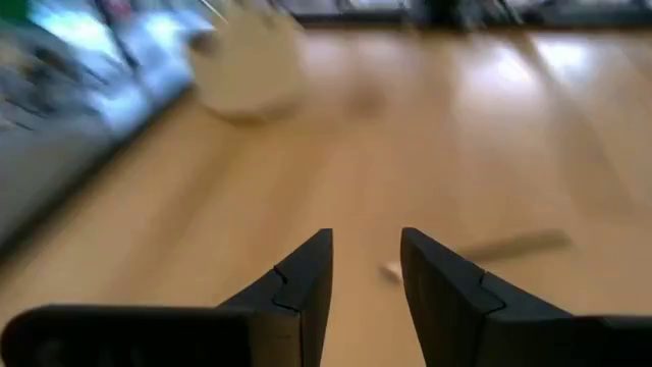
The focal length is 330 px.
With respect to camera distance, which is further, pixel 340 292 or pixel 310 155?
pixel 310 155

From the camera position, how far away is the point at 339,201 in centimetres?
32.5

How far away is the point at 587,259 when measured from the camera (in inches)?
10.34

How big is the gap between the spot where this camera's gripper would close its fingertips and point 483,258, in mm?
203

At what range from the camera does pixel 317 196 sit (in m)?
0.332

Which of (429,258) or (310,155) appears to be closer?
(429,258)

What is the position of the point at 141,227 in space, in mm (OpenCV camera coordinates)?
(-179, 39, 312)

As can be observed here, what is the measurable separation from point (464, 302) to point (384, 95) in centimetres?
43.3

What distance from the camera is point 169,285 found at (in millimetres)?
271

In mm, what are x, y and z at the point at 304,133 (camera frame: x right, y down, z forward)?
(-31, -67, 411)

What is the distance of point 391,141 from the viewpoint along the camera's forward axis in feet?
1.281

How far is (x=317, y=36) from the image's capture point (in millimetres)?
638

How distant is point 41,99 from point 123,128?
226.1cm

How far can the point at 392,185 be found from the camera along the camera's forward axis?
0.340m

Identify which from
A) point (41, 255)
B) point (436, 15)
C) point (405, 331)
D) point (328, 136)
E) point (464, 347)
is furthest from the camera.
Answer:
point (436, 15)

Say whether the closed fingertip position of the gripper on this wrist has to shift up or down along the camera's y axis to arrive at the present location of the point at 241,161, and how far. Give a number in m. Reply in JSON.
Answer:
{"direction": "up", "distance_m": 0.048}

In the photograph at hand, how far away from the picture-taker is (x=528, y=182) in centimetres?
32.8

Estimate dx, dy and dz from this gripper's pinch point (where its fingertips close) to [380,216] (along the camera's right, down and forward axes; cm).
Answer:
(3.8, 0.9, 20.2)

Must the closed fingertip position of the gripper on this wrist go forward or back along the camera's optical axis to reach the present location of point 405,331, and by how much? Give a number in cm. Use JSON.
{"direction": "forward", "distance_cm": 12.2}

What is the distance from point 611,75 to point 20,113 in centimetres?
277.3

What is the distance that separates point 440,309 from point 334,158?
1.001 feet

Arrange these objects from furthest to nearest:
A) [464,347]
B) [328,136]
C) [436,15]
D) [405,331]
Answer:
[436,15] > [328,136] > [405,331] > [464,347]

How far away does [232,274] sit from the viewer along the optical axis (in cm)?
27.5

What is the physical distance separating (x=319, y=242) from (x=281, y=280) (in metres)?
0.024

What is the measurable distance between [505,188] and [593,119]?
0.599 ft

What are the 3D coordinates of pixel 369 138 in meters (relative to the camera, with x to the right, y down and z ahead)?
(0.049, -0.059, 0.400)
